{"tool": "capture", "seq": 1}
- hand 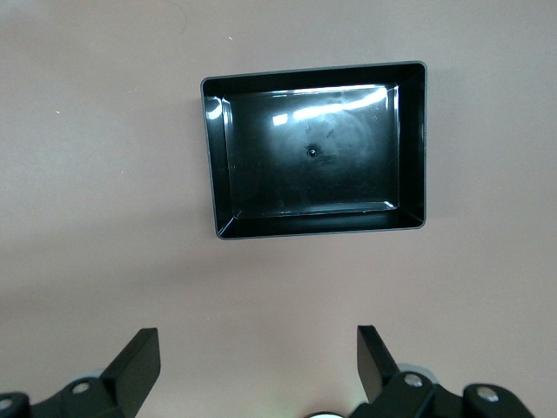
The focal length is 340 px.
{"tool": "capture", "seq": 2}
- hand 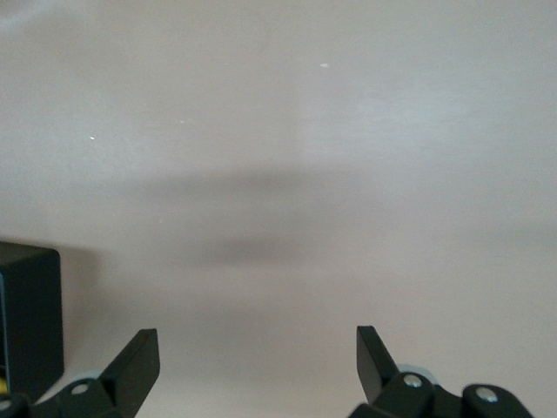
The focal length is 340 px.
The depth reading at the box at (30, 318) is 47 cm.
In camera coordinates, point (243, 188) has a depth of 45 cm.
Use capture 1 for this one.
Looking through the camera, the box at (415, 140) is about 53 cm away.
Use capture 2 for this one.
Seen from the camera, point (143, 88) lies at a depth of 45 cm.
